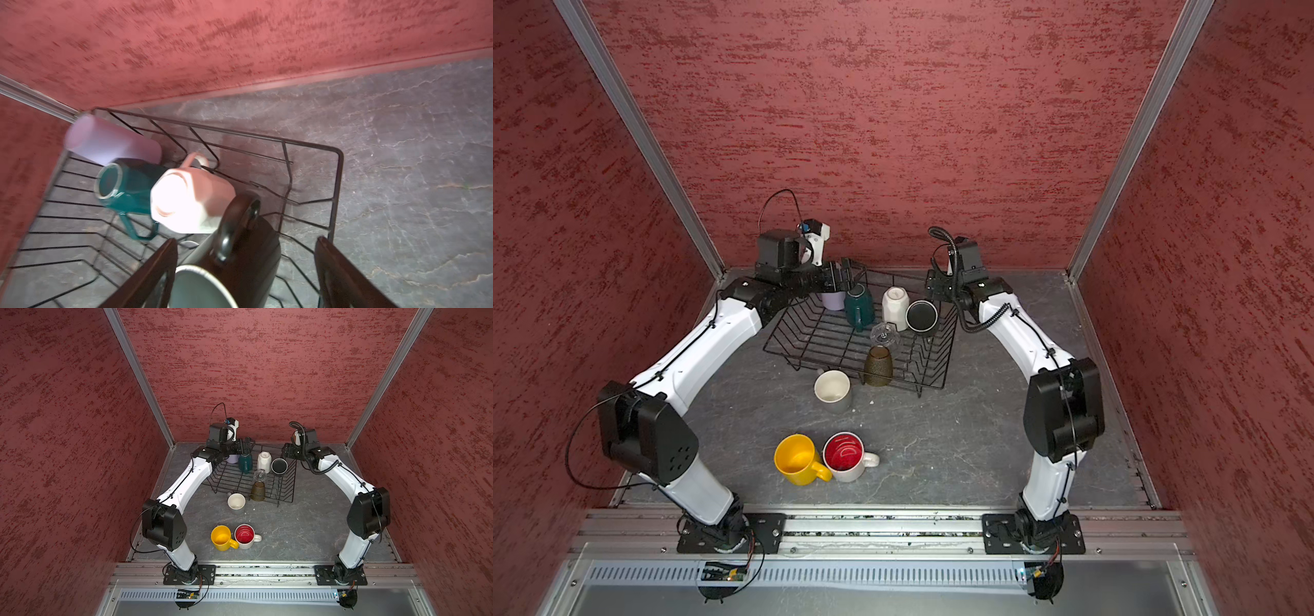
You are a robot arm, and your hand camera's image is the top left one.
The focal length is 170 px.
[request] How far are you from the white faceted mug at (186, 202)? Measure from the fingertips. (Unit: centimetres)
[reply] 11.1
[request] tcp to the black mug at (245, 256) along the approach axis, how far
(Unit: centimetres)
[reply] 3.4
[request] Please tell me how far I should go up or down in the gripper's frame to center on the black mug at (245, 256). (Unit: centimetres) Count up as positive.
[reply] -5.9
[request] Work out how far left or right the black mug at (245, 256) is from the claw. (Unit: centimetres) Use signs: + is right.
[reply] 0.3
